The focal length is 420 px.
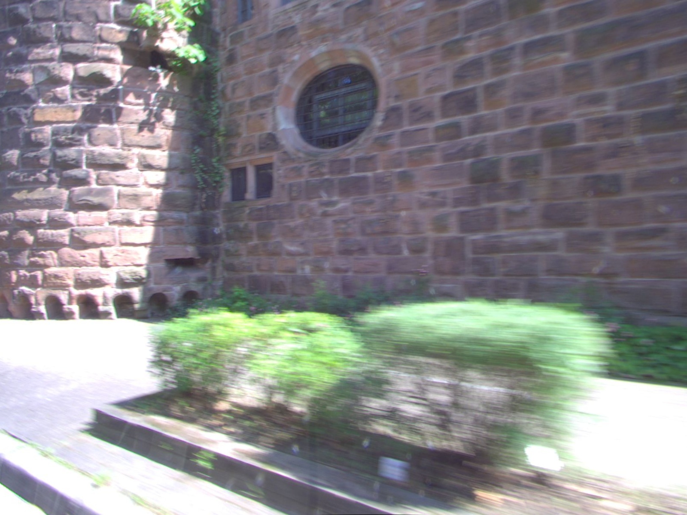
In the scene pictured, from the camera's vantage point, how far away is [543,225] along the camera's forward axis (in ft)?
21.4

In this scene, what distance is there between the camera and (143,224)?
9.87 meters

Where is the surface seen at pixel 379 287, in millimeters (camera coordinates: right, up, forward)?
(722, -560, 8191)

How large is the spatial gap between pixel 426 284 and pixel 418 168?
6.83ft

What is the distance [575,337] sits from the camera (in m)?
5.16

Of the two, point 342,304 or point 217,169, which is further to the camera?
point 217,169

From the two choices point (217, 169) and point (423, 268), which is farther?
point (217, 169)

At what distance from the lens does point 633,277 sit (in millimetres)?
5841

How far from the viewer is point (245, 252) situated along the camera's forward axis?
34.1 feet

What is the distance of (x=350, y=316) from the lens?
7.57 m

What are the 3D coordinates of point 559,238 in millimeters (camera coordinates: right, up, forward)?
(3366, 281, 6373)

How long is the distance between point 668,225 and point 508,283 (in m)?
2.33

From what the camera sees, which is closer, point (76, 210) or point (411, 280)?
point (411, 280)

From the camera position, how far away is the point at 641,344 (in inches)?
188

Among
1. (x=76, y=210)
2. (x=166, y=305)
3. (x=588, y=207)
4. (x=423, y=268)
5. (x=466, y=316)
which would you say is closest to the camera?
(x=588, y=207)

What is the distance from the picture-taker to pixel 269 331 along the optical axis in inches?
323

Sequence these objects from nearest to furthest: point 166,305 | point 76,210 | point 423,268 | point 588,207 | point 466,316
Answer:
point 588,207 → point 466,316 → point 423,268 → point 76,210 → point 166,305

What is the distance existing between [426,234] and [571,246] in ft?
7.98

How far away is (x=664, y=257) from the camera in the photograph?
5634 millimetres

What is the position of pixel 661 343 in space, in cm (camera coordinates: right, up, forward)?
(377, -98, 476)

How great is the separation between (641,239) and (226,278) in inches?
345

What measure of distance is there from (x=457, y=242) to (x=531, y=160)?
1.74 metres

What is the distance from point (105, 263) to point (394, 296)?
655 cm
